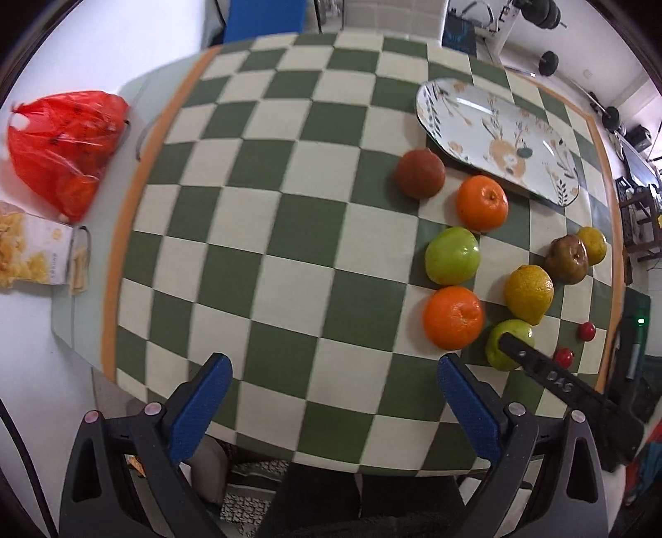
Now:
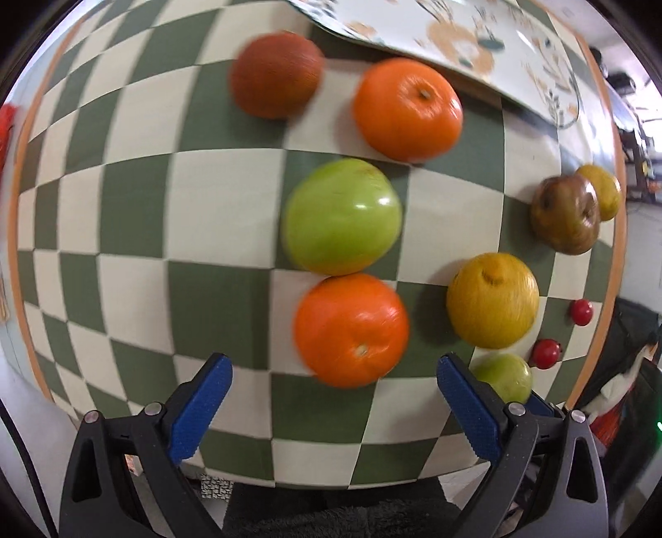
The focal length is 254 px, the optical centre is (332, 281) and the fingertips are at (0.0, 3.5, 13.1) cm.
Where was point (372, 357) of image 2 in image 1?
[469, 325]
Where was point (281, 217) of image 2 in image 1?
[414, 255]
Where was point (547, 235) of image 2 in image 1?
[555, 274]
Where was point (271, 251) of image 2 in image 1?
[408, 273]
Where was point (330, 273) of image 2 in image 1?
[447, 282]
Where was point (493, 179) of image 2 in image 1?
[523, 242]
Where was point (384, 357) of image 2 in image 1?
[475, 325]
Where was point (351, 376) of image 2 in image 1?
[458, 337]
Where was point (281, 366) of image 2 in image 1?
[399, 349]
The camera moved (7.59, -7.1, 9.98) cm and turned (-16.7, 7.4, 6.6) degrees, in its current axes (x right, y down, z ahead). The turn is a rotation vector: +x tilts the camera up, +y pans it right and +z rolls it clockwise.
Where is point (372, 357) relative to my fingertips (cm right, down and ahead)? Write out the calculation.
Same point in image 1: (469, 325)
Lens distortion: large, but it mostly cancels out here
Without the rotation = (469, 325) rotated by (16.7, -7.4, -6.6) degrees = (429, 237)
Shift in y = 237 - 357 = -120 px
Pixels from centre = 237 - 281 = -44 px
Depth = (focal length * move down - pixels from centre * move ahead) / shift = (254 * (-7.1) - (-44) * 9.98) / (-120) = (-1803.4 - (-439.12)) / (-120) = -1364.28 / (-120) = 11.4 cm
Right of the camera = (x - centre x) * depth / focal length = (372 - 332) * 11.4 / 254 = 1.8 cm
Down from the camera = (y - centre y) * depth / focal length = (357 - 281) * 11.4 / 254 = 3.4 cm
Offset = (right, down, depth) - fingertips = (1.8, 3.4, 11.4) - (0.0, 3.5, 13.1) = (1.8, -0.1, -1.7) cm
Between the fingers? yes
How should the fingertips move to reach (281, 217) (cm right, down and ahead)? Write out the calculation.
Same point in image 1: (414, 255)
Lens distortion: too large to triangulate
Estimated depth ≈ 14.4 cm
Right of the camera = (x - centre x) * depth / focal length = (281 - 332) * 14.4 / 254 = -2.9 cm
Down from the camera = (y - centre y) * depth / focal length = (217 - 281) * 14.4 / 254 = -3.6 cm
Offset = (right, down, depth) - fingertips = (-2.9, -3.6, 14.4) - (0.0, 3.5, 13.1) = (-2.9, -7.1, 1.3) cm
Between the fingers? no
